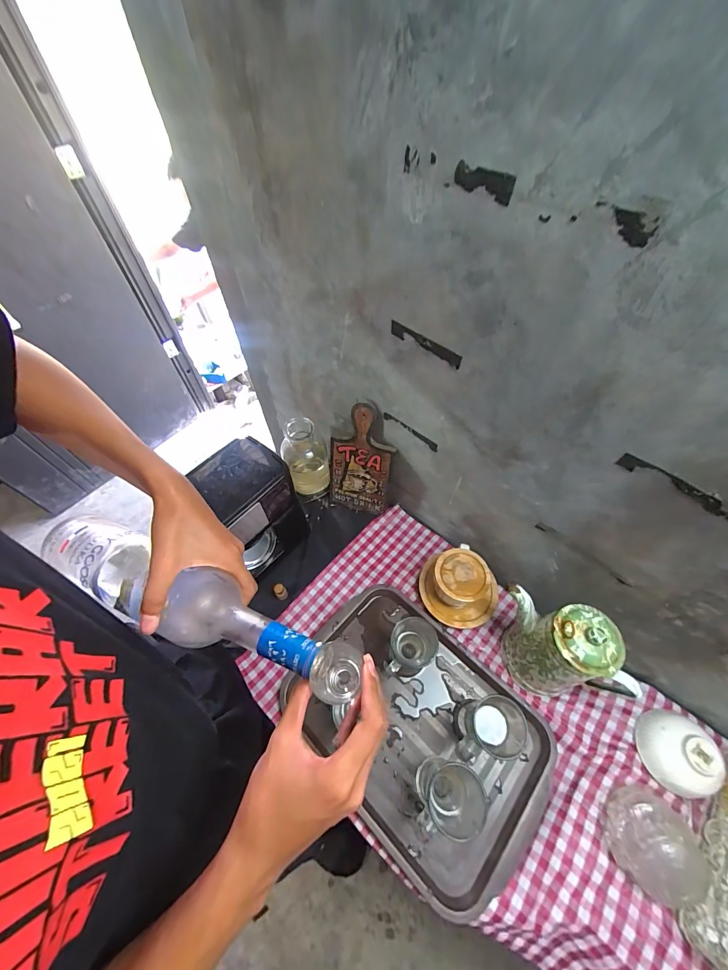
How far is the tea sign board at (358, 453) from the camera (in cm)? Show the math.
Endpoints: (368, 402), (351, 509)
Physical size: about 23.6 cm
Size in the image = sqrt((368 - 351)^2 + (509 - 402)^2) = 108 px
Focal length: about 350 px
Depth = focal length * physical size / size in the image = 350 * 23.6 / 108 = 76.5 cm
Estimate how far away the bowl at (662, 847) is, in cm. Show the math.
Endpoints: (606, 797), (704, 895)
Physical size: about 19.0 cm
Size in the image = sqrt((704 - 606)^2 + (895 - 797)^2) = 139 px
Depth = focal length * physical size / size in the image = 350 * 19.0 / 139 = 47.8 cm
